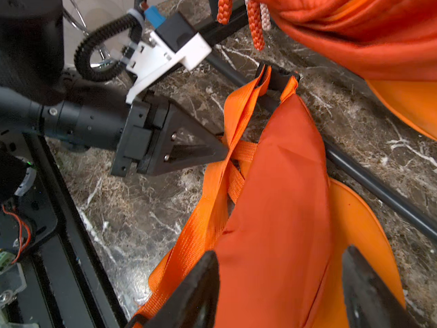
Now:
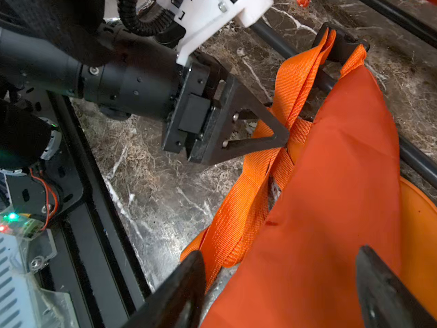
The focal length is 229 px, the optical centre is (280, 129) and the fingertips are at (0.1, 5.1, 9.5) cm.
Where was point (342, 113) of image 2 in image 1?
[279, 132]
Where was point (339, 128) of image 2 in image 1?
[277, 144]
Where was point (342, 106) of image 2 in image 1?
[279, 126]
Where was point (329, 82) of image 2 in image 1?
[273, 109]
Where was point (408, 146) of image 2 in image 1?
[347, 159]
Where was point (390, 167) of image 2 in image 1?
[319, 171]
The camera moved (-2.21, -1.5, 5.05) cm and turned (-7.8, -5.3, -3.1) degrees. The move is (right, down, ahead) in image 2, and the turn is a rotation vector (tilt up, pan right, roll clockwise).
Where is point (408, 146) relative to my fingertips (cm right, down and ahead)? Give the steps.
Same point in image 1: (347, 159)
Lens distortion: small
Corrected for the turn = (347, 159) rotated by (7.8, 5.3, 3.1) degrees = (369, 132)
Disparity in x = 369 - 408 = -39 px
Pixels from centre = 369 - 280 = 89 px
Depth = (focal length × move right - pixels from centre × move ahead) / disparity = (229 × (-2.21) - 89 × 5.05) / (-39) = (-506.09 - 449.45) / (-39) = -955.54 / (-39) = 24.5 cm
Right of the camera ≈ 13.7 cm
Down from the camera ≈ 1.6 cm
Offset = (right, down, depth) - fingertips = (13.7, 1.6, 24.5) - (0.1, 5.1, 9.5) = (13.6, -3.5, 15.0) cm
If I closed now, would that point be between the fingertips? no
